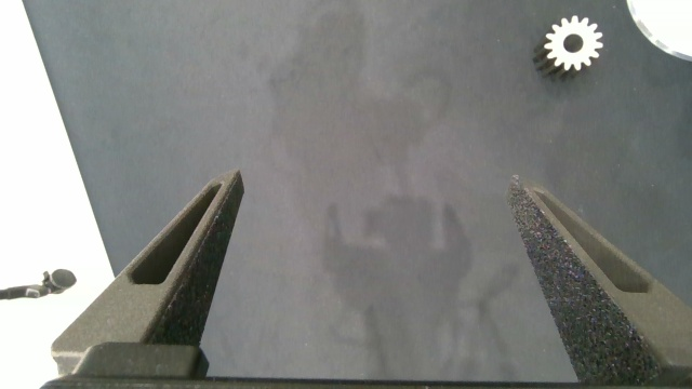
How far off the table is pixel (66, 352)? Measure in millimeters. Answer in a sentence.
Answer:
Measured up from the table, pixel (66, 352) is at 265 mm.
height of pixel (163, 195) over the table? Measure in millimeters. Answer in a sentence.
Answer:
Measured up from the table, pixel (163, 195) is at 0 mm.
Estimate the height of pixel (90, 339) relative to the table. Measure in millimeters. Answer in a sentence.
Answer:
Measured up from the table, pixel (90, 339) is at 262 mm.
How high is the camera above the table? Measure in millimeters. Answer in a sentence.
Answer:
The lens's height over the table is 319 mm.
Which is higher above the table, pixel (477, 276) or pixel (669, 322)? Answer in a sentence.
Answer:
Of pixel (477, 276) and pixel (669, 322), pixel (669, 322) is higher.
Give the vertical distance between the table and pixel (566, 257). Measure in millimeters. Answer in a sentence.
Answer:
Relative to the table, the height of pixel (566, 257) is 222 mm.
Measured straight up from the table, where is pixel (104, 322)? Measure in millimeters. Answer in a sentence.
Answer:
Relative to the table, the height of pixel (104, 322) is 259 mm.
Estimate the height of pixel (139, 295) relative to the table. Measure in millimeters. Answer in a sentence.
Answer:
Relative to the table, the height of pixel (139, 295) is 253 mm.
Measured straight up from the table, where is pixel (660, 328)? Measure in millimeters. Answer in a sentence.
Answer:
Pixel (660, 328) is 244 mm above the table.
